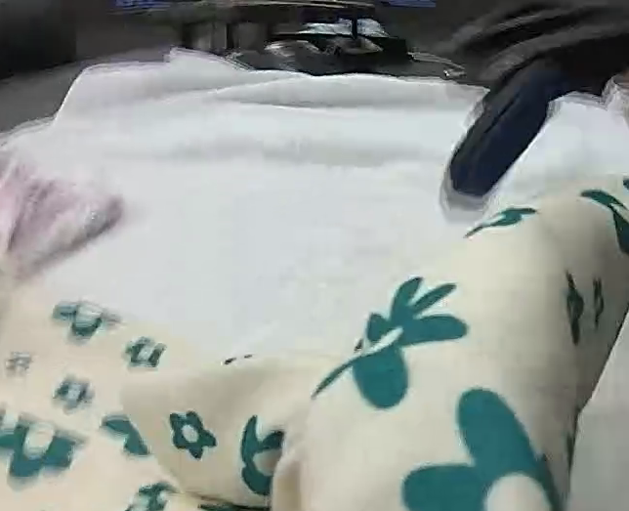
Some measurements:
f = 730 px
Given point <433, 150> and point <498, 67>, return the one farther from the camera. Point <433, 150>.
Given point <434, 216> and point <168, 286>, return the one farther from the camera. Point <434, 216>.
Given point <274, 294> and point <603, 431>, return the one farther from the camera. Point <274, 294>.
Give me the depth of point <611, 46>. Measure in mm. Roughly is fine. 181 millimetres.
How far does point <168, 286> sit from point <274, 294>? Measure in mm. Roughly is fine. 64 millimetres.
